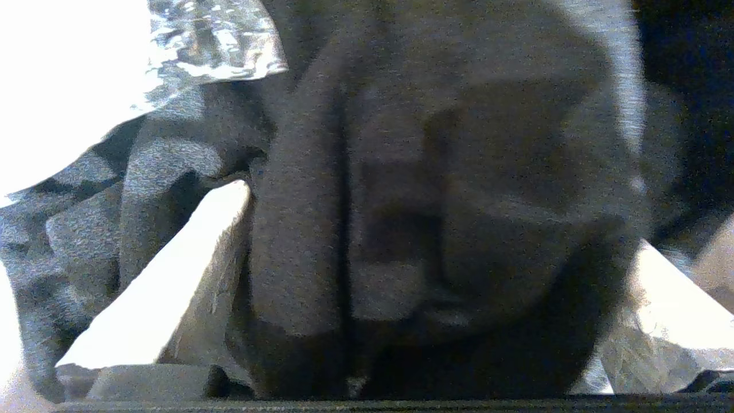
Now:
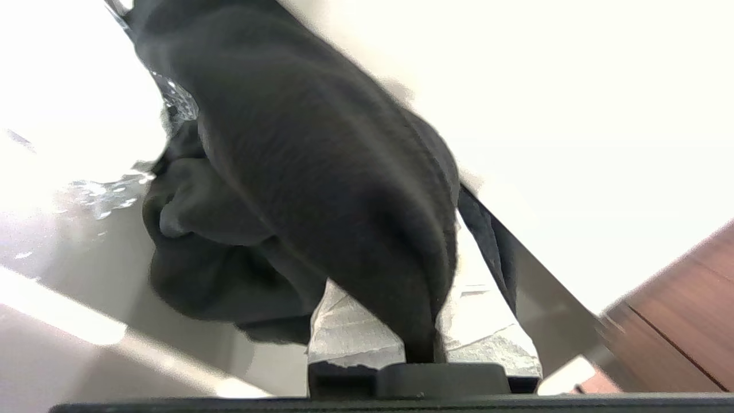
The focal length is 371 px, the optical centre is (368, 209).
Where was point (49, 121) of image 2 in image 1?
out of view
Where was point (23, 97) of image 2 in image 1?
out of view
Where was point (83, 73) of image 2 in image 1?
out of view
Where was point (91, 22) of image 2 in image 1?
out of view
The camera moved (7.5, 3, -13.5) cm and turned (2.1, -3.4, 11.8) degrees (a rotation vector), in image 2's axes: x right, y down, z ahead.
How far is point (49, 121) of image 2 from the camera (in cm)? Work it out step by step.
In image 1: out of view, so can't triangulate
Estimated depth ≈ 19.6 cm
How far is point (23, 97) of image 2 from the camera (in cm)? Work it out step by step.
In image 1: out of view, so can't triangulate
Estimated depth ≈ 19.3 cm
